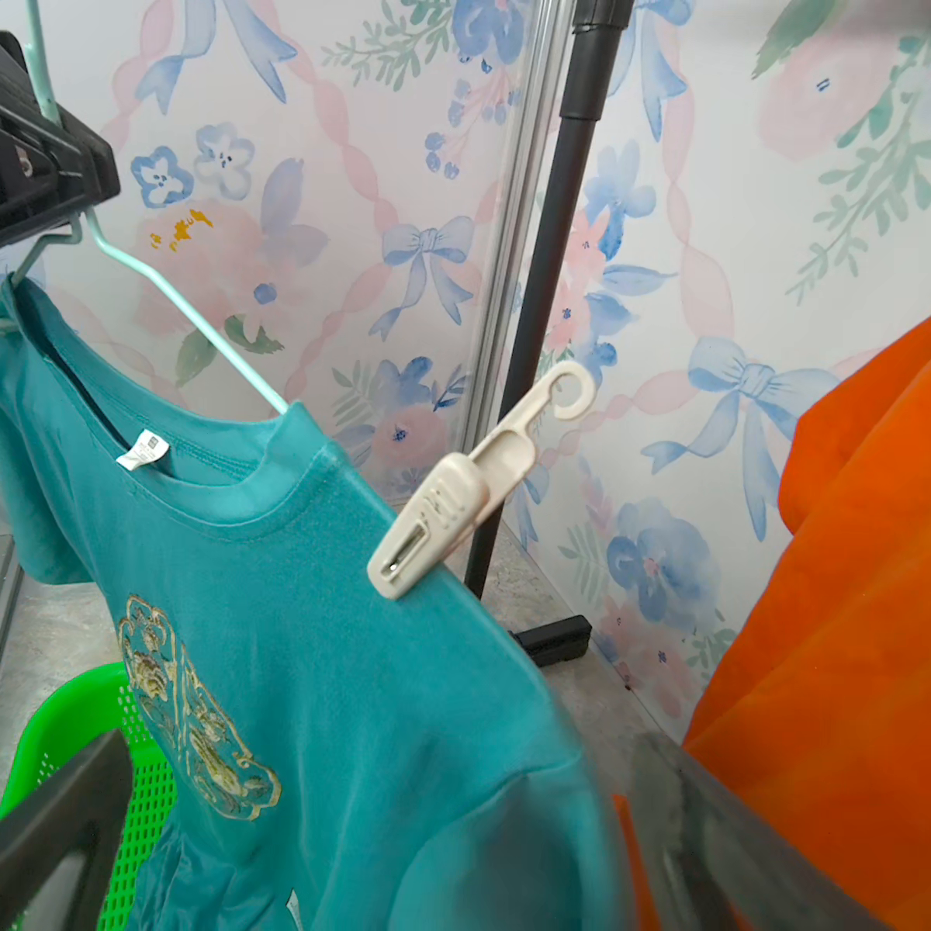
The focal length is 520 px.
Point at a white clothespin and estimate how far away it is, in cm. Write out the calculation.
Pixel: (465, 486)
Edge pixels: (456, 452), (502, 501)
Apparent size = √((502 − 456)² + (501 − 452)²) = 67 px
True size ≈ 1.9 cm
Distance = focal length × true size ÷ apparent size = 520 × 1.9 ÷ 67 = 14.7 cm
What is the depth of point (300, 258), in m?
0.692
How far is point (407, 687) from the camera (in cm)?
16.8
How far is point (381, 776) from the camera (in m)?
0.178
